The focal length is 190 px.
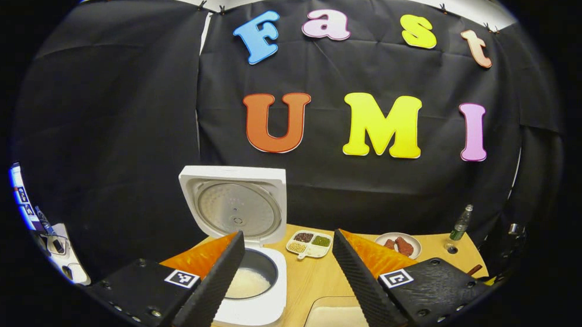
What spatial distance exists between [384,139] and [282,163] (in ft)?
1.500

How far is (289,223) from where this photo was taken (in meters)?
0.788

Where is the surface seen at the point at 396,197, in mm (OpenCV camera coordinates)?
(461, 178, 718)

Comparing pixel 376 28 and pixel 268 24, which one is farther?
pixel 268 24

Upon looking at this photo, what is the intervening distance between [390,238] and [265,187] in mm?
583

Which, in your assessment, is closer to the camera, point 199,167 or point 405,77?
point 199,167

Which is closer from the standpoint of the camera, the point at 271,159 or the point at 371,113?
the point at 371,113

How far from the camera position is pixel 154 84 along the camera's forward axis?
59.4cm

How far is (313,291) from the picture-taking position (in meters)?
0.408

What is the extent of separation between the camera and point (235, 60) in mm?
778

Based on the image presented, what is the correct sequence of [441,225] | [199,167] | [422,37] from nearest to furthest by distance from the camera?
1. [199,167]
2. [422,37]
3. [441,225]

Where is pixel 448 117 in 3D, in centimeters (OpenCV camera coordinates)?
(67.9, -21.5, 56.8)

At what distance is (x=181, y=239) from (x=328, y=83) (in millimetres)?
1141

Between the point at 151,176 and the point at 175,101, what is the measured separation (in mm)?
408

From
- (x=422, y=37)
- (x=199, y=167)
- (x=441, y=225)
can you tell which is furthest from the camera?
(x=441, y=225)

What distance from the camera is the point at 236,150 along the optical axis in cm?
87.7

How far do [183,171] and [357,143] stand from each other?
2.105 ft

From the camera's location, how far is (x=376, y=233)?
78.1 centimetres

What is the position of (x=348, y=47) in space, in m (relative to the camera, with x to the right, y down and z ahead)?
(0.246, -0.565, 0.631)

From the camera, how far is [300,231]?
0.717m

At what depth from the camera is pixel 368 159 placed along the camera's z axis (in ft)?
2.401

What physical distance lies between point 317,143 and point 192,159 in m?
0.615

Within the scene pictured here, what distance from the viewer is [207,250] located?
10.6cm
